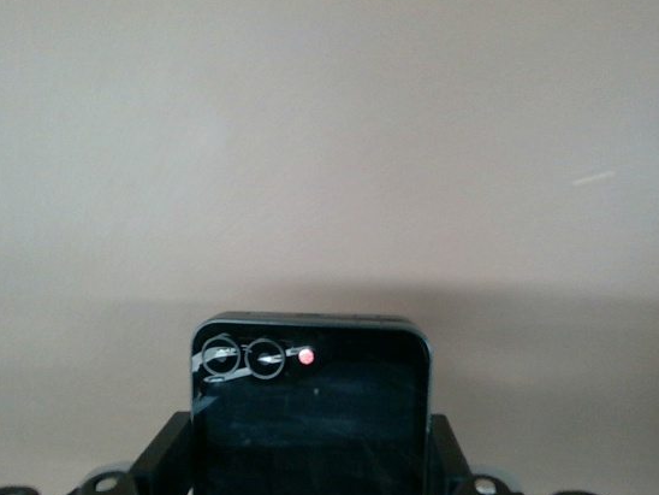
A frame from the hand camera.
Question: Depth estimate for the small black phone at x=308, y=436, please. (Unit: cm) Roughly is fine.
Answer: approx. 13 centimetres

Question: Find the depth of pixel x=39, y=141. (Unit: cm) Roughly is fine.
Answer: approx. 24 centimetres

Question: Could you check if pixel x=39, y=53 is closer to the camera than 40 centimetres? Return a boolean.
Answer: true

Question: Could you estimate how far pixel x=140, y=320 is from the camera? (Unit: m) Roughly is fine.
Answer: approx. 0.25 metres

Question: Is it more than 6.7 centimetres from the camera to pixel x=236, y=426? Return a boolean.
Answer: true

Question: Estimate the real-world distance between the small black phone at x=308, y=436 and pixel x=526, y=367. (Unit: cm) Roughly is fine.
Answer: approx. 16 centimetres

